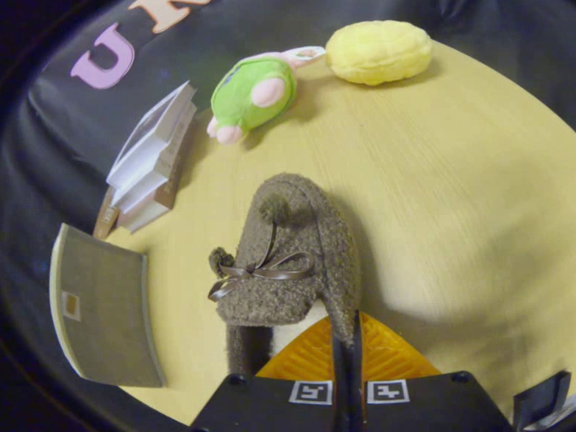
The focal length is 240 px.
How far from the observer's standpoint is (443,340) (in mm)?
132

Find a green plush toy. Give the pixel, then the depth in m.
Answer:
(253, 93), 0.283 m

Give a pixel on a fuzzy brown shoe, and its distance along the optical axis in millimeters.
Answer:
[293,258], 147 millimeters

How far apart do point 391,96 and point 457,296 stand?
296 millimetres

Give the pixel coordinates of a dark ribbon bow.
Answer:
[261, 273]

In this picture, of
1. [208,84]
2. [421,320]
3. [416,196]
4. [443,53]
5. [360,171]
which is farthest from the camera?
[208,84]

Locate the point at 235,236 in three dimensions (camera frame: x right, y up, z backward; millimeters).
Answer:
(-63, -27, -285)

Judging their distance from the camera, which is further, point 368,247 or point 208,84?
point 208,84

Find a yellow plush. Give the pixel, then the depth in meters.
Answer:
[379, 51], 0.226 meters

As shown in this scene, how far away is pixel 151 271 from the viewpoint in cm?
36.3

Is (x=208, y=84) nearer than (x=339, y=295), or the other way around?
(x=339, y=295)

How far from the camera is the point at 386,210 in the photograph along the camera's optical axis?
20.6cm

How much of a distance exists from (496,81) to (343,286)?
395mm

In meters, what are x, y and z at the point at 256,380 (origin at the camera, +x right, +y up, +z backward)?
(-0.018, -0.071, -0.072)

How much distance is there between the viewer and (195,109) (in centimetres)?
51.4

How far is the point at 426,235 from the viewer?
0.177 m

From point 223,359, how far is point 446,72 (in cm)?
54.5

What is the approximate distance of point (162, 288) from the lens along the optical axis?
0.325 metres

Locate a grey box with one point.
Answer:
[106,307]

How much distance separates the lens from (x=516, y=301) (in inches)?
4.40

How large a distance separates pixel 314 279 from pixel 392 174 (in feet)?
0.497

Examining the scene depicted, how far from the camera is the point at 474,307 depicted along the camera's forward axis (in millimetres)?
130
